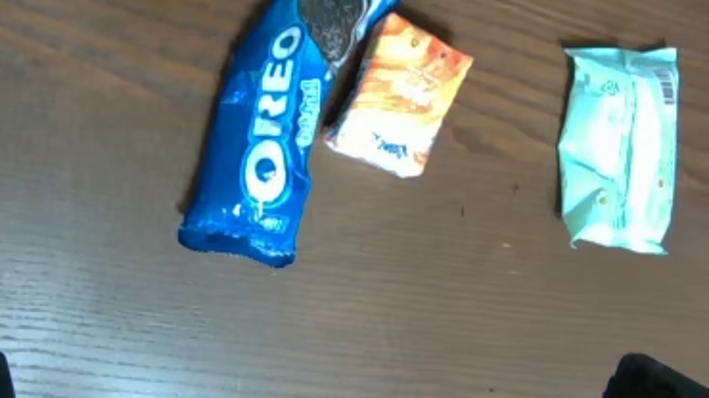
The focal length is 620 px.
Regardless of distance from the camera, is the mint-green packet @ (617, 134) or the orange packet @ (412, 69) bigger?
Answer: When sizing up the mint-green packet @ (617, 134) and the orange packet @ (412, 69), the larger one is the mint-green packet.
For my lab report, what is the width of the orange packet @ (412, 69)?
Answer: The orange packet @ (412, 69) is approximately 4.9 cm in width.
